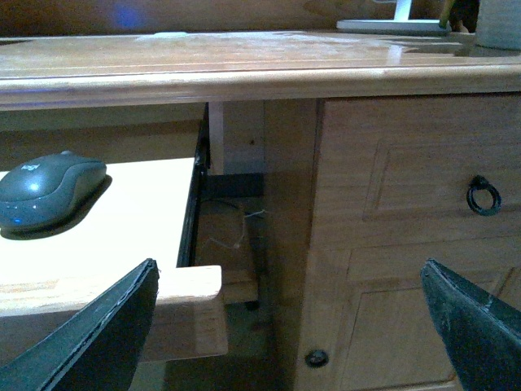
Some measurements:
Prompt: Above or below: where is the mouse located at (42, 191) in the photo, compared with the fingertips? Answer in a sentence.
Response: In the photo, the mouse located at (42, 191) is above the fingertips.

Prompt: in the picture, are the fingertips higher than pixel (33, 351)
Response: Yes.

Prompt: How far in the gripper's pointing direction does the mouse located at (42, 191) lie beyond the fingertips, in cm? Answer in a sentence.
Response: The approach-axis offset between the TCP and the mouse located at (42, 191) is 11.1 centimetres.

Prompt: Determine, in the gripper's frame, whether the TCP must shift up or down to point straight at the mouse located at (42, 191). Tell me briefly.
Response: It's down.

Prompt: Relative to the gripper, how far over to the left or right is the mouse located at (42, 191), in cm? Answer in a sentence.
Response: The off-center distance of the mouse located at (42, 191) from the gripper centerline is 15.3 centimetres left.

